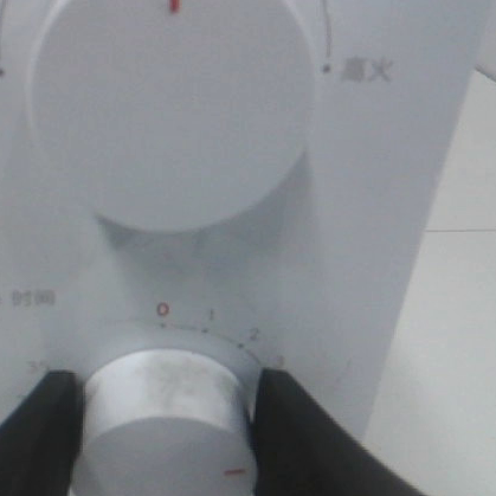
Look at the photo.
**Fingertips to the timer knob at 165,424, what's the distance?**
Approx. 1.7 cm.

